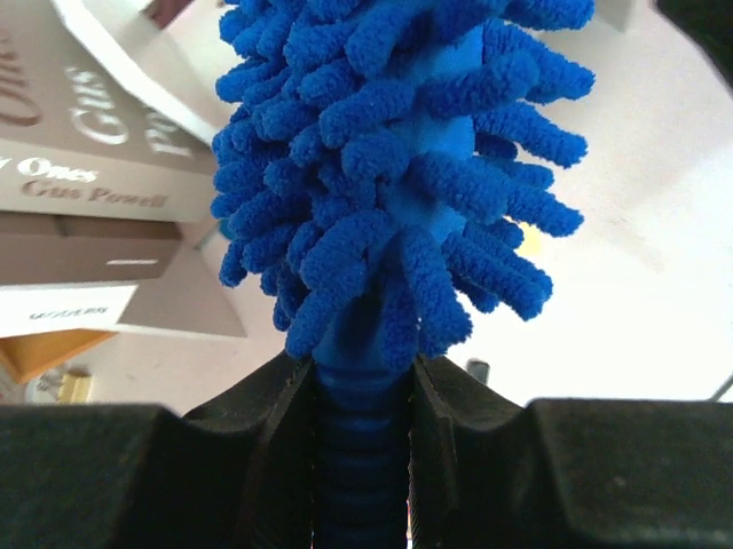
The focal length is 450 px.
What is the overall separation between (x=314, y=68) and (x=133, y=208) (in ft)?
0.705

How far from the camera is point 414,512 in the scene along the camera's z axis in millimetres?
107

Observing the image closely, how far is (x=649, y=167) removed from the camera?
1.475ft

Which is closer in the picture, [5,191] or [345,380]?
[345,380]

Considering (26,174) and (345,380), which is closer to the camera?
(345,380)

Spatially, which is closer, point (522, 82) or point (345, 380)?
point (522, 82)

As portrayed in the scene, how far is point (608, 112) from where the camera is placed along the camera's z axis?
1.554ft

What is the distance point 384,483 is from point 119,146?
223mm

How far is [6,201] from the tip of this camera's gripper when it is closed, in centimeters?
19.1

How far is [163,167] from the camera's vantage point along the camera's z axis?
25.3 cm

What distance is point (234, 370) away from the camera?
1.841ft

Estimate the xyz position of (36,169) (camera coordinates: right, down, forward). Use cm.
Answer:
(-15.7, -5.0, 21.1)

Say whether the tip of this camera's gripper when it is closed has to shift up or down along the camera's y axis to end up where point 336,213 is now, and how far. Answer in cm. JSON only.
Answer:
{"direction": "up", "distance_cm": 3.0}

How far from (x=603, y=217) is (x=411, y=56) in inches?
17.14

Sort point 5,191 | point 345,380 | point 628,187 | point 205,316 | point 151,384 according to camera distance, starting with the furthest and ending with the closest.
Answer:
point 151,384
point 205,316
point 628,187
point 5,191
point 345,380

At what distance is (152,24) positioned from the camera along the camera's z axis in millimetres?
331

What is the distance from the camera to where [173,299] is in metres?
0.483

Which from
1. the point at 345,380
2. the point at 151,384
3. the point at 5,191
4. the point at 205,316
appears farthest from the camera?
the point at 151,384

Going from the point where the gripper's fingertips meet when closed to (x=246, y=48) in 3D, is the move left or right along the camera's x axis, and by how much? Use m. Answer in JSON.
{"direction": "left", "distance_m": 0.027}

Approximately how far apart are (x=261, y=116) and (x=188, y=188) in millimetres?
198

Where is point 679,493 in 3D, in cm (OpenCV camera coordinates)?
(2.1, 1.5, 3.0)

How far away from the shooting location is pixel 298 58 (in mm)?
90

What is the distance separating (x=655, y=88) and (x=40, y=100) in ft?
1.746

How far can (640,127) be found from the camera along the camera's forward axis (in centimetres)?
46.0

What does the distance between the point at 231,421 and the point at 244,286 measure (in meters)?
0.530

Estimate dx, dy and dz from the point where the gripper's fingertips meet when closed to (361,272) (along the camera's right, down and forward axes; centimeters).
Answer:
(0.1, -1.8, -5.6)

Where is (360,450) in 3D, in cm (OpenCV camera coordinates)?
(-0.2, 4.1, 10.6)
